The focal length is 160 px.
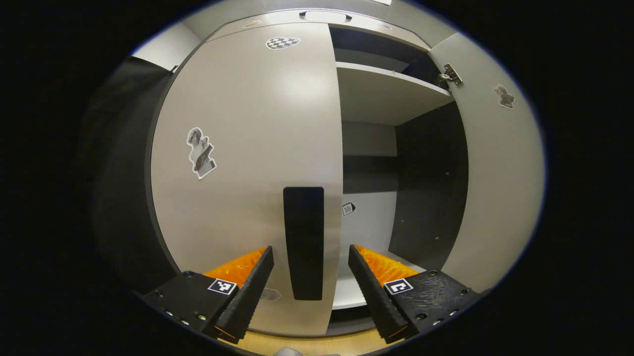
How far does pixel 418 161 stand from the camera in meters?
0.327

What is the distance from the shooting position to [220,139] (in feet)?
0.444

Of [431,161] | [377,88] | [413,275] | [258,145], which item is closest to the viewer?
[413,275]

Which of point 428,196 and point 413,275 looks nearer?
point 413,275

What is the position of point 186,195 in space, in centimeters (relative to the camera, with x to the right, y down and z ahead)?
(-14.3, 1.9, 13.3)

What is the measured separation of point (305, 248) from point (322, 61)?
0.756 ft

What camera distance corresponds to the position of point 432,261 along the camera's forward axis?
230 millimetres

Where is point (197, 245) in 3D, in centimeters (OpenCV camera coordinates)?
(-14.2, 9.0, 13.8)

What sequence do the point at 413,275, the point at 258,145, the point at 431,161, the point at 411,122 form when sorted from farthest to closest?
the point at 411,122, the point at 431,161, the point at 258,145, the point at 413,275

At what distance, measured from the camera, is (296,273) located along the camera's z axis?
0.118 metres

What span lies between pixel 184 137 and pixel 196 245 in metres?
0.147

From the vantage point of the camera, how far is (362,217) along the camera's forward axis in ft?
1.438

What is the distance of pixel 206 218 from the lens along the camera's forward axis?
0.452ft

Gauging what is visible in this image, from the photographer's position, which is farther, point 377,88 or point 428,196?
point 428,196

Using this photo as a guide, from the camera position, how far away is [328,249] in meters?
0.152

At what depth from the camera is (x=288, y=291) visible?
0.153 metres

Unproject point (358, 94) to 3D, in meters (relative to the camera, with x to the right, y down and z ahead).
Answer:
(0.081, -0.180, 0.246)

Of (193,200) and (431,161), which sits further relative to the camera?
(431,161)

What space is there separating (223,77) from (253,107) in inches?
3.03

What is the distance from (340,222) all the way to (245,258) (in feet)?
0.324

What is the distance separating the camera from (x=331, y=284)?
154 mm

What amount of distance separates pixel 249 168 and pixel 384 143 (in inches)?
16.09

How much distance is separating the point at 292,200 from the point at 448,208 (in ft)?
0.977
